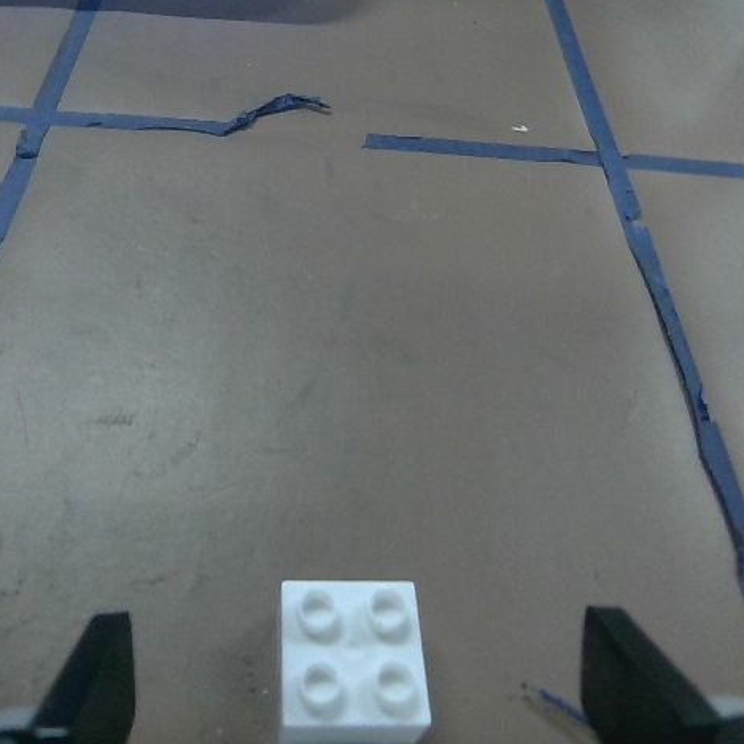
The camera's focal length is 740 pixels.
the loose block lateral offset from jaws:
right by 0.1 cm
